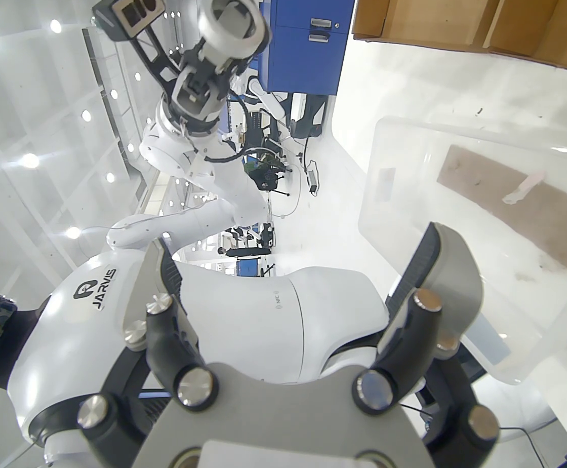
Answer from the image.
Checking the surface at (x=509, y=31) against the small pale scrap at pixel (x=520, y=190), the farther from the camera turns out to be the small pale scrap at pixel (x=520, y=190).
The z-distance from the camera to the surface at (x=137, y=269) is 40 cm.
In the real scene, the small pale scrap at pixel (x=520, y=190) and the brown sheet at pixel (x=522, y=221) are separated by 3 cm, point to point.
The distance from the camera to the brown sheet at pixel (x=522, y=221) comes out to 26 cm.
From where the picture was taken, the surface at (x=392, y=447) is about 5 cm away.
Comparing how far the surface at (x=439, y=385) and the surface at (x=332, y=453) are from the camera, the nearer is the surface at (x=332, y=453).
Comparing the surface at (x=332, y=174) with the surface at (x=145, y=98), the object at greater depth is the surface at (x=145, y=98).
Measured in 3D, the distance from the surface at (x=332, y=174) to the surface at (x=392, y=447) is 228 cm.
